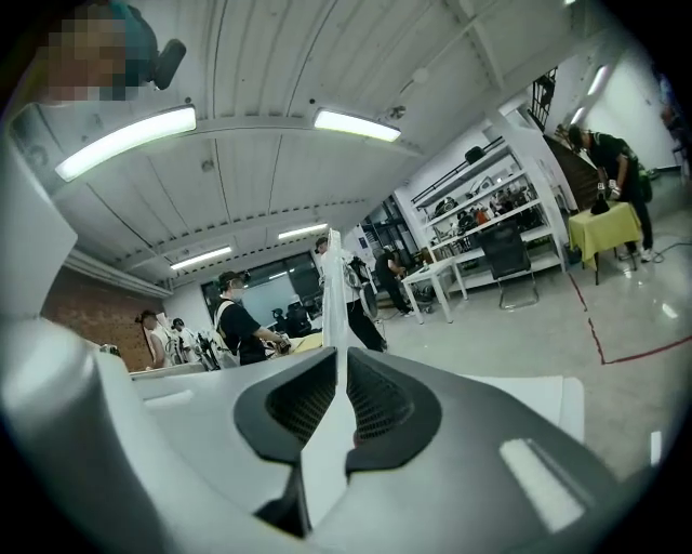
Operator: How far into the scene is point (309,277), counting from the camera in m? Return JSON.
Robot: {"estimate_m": 5.2}
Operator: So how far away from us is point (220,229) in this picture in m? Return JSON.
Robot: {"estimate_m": 2.5}
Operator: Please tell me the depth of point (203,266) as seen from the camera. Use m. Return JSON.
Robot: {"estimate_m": 3.6}
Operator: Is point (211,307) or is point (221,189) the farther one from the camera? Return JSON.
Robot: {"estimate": "point (211,307)"}
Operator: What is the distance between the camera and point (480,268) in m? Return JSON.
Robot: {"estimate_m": 2.7}
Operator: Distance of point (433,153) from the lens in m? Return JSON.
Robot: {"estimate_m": 2.6}
